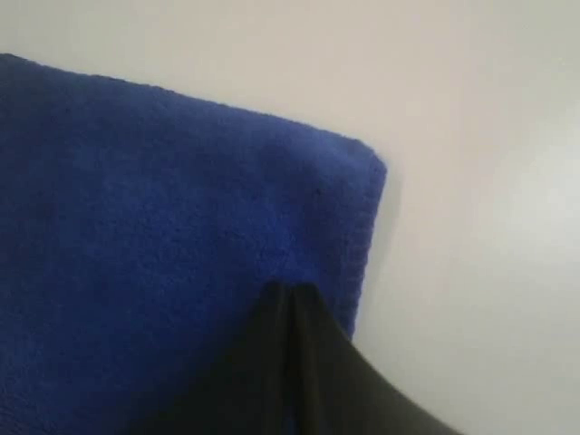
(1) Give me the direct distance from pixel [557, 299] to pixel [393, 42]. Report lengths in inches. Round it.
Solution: 4 inches
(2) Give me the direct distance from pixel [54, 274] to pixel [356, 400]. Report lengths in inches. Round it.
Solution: 4 inches
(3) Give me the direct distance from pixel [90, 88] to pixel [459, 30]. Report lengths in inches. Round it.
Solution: 5 inches
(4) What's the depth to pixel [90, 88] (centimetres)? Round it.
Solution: 15 centimetres
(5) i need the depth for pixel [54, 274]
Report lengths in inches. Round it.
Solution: 5 inches
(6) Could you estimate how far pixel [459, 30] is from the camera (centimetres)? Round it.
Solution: 18 centimetres
